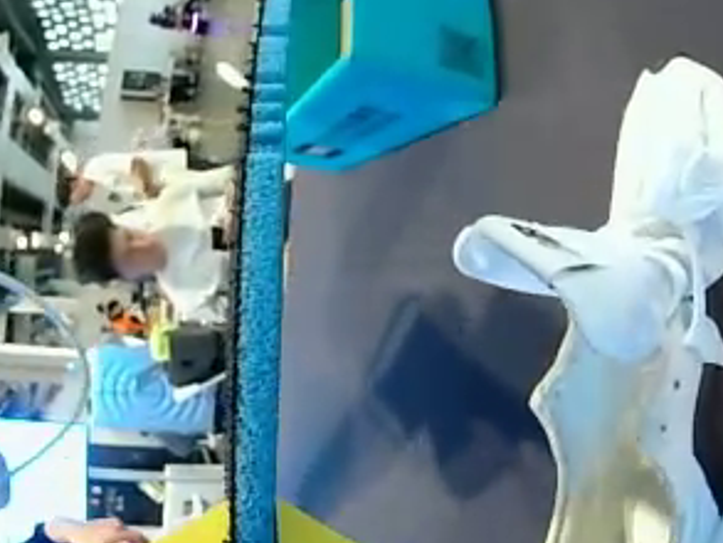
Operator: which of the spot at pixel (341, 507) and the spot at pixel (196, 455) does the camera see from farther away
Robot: spot at pixel (196, 455)
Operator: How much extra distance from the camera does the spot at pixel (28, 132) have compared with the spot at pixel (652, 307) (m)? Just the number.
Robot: 6.658
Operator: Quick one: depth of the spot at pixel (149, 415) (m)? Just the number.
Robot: 2.892
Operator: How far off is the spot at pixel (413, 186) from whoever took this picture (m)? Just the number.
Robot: 0.557
